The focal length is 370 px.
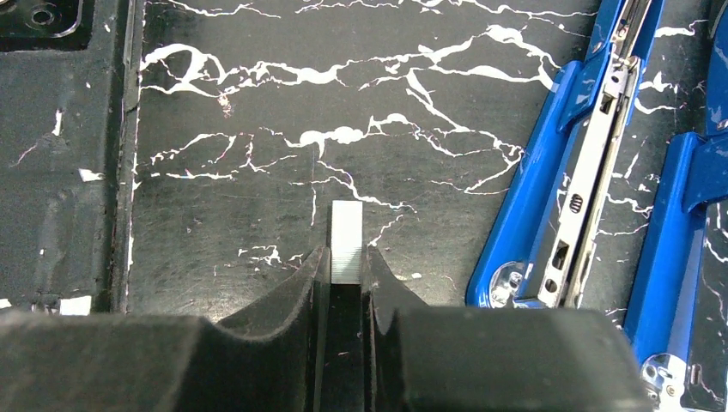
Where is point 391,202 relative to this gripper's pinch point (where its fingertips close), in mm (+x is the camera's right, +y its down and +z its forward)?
(20, -21, 17)

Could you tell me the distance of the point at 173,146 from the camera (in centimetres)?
15.9

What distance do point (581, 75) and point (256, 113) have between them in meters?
0.16

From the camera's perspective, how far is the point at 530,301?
0.443 ft

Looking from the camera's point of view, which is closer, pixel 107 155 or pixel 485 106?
pixel 107 155

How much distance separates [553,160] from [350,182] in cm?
9.7

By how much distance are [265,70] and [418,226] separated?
10.2 centimetres

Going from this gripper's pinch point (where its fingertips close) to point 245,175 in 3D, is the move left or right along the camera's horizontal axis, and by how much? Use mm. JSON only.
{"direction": "left", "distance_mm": 43}

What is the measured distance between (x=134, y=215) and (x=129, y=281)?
1.02 inches

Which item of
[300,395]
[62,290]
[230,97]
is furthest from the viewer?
[230,97]

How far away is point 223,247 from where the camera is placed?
0.15 metres

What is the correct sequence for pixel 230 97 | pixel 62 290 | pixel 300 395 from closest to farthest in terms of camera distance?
pixel 300 395
pixel 62 290
pixel 230 97

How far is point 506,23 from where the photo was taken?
207mm

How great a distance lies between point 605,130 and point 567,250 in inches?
2.52

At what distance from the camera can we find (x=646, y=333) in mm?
158

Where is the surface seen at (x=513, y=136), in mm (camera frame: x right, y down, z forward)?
(75, -37, 186)

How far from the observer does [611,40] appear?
0.597ft

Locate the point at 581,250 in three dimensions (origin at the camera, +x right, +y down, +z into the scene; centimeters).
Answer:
(8.2, 1.5, 14.0)

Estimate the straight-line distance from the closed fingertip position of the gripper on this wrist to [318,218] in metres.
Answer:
0.02

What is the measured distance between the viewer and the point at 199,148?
160 mm

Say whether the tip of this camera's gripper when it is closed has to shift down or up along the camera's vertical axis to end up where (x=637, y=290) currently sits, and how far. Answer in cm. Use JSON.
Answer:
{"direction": "down", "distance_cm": 1.9}

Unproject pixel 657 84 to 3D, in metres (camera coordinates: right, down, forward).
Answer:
(0.168, -0.072, 0.212)

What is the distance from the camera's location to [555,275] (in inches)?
5.36

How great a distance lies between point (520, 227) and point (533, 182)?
24 mm

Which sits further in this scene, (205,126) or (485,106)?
(485,106)

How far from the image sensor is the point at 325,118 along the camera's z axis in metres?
0.17

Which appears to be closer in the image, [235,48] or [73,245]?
[73,245]
